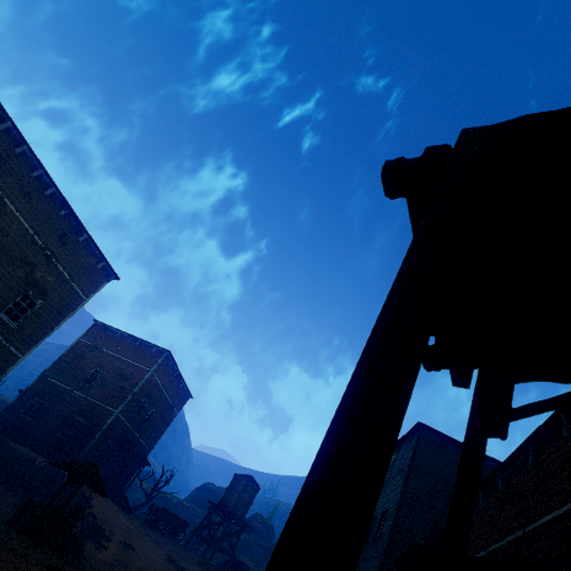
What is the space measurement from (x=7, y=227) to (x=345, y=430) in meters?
21.3

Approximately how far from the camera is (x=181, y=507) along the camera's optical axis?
4964 cm

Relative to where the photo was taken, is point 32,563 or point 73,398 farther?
point 73,398

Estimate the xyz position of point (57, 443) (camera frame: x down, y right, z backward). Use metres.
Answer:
(11.52, -16.33, -29.36)

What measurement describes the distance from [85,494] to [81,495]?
1.01 ft

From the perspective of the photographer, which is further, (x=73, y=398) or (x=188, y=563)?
(x=73, y=398)

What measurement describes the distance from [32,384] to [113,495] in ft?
36.5

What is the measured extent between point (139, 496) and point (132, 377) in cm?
2626

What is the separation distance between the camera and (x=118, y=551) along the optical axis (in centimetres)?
1765

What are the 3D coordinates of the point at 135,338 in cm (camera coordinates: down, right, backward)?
(472, -1295, -3556)

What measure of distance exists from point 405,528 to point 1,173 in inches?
898

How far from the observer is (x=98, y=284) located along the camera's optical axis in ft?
73.9

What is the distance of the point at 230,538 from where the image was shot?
2973cm

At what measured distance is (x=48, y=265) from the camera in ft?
65.8

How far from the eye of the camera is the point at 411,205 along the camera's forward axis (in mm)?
2837

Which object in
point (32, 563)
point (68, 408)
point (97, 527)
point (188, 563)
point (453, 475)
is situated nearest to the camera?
point (32, 563)

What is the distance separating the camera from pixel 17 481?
69.0 ft

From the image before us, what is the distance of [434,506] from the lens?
1666cm

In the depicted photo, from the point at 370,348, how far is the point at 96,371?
36.7 m

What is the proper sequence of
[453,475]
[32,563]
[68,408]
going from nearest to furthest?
[32,563] < [453,475] < [68,408]

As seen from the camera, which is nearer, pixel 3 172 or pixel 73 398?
pixel 3 172

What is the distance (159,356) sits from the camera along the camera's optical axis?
112 ft

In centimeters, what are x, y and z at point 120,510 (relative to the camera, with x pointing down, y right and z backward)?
(1438, -1037, -2534)
